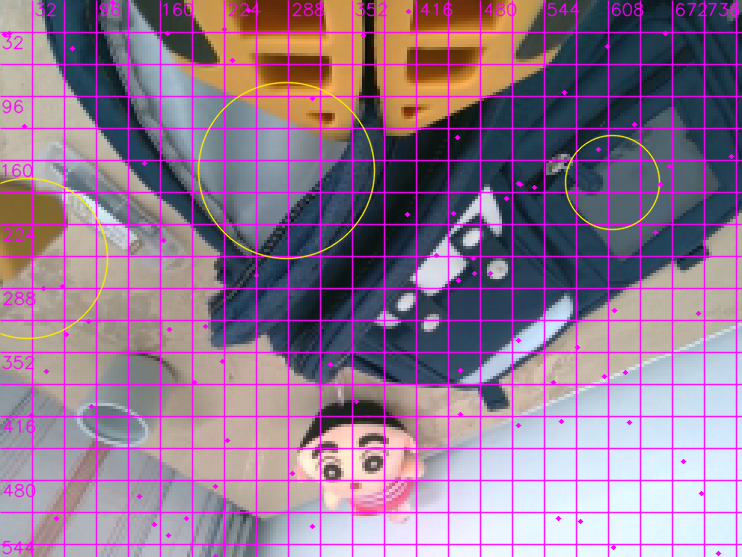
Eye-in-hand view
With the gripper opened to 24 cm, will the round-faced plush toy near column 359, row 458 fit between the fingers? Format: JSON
{"value": true}
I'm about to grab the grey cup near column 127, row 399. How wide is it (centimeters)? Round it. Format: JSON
{"value_cm": 7}
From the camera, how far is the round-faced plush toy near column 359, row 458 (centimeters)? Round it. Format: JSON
{"value_cm": 47}
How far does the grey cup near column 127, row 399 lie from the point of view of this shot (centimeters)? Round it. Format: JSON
{"value_cm": 45}
